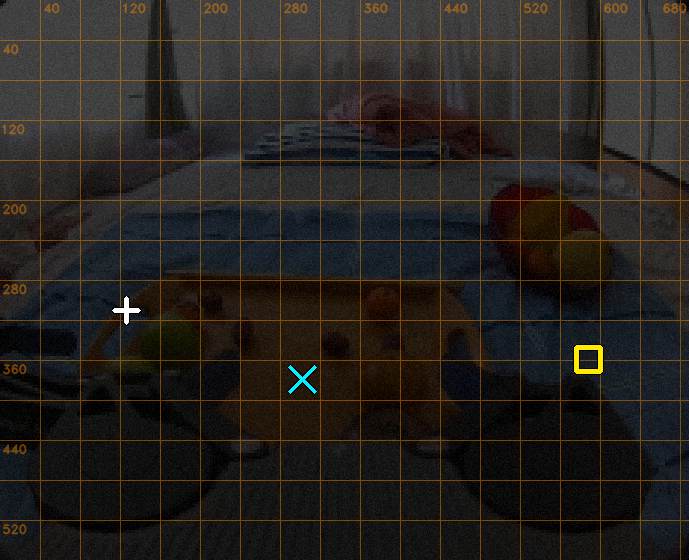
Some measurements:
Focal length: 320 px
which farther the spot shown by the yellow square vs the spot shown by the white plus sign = the spot shown by the white plus sign
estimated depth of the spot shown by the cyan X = 256 mm
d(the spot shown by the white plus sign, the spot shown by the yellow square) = 486 mm
